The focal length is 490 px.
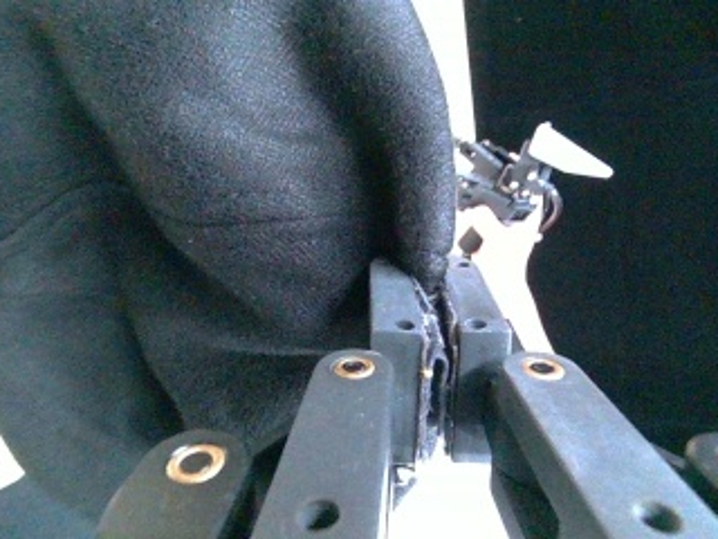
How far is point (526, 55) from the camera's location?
48.44 inches

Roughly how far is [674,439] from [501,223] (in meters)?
1.204

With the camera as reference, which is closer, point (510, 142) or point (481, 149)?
point (481, 149)

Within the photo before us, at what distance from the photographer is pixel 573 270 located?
1324 mm

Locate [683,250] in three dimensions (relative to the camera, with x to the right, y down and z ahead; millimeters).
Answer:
(791, -47, 1149)

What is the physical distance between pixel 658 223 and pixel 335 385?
52.32 inches

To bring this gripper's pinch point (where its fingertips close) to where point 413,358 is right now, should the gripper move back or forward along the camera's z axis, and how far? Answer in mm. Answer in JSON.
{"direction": "back", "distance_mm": 30}

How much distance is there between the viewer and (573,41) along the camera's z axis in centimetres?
116.1

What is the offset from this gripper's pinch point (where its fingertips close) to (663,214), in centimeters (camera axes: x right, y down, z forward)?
(72.9, -14.2, 104.0)

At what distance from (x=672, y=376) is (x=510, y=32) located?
998mm

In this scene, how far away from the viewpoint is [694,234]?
112.6 centimetres

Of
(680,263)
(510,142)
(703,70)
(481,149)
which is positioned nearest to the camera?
(481,149)

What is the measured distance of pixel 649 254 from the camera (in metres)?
1.200

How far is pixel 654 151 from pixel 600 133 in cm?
13.1

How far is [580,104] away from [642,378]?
2.477ft

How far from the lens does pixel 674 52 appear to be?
104.8 centimetres

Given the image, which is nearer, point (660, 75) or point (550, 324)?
point (660, 75)

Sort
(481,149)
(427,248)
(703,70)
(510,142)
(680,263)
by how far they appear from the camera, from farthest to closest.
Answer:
1. (510,142)
2. (680,263)
3. (703,70)
4. (481,149)
5. (427,248)

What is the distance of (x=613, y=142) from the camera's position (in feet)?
3.857

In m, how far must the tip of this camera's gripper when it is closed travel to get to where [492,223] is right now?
0.406

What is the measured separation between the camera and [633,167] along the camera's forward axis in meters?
1.164

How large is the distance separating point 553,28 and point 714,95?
398 millimetres

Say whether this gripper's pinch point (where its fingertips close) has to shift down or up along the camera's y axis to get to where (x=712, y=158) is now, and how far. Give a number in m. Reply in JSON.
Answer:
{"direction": "up", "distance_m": 0.259}

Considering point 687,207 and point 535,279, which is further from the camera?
point 535,279

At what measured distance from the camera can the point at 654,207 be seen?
3.813 ft

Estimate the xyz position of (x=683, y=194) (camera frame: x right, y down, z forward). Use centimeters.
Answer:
(76.8, -17.8, 111.5)

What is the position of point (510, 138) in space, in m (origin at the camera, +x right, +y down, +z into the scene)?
(0.416, -0.361, 1.319)
